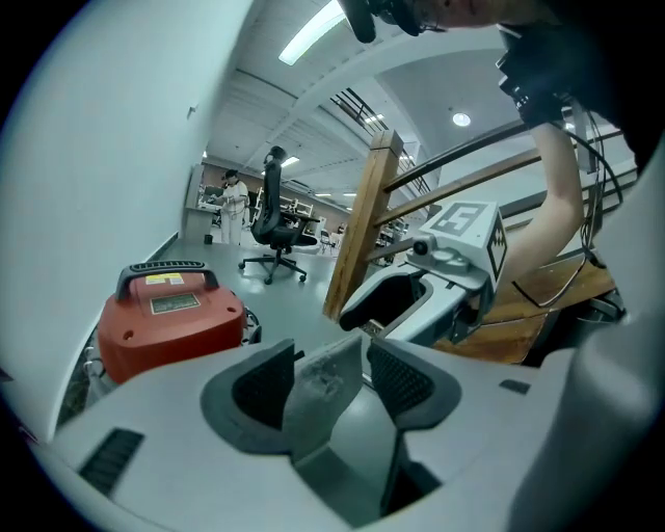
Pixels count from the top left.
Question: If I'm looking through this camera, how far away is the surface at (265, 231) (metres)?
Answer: 1.222 metres.

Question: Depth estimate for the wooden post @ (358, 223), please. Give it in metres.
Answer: 0.907 metres.

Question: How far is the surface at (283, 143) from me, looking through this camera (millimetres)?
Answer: 3431 millimetres.

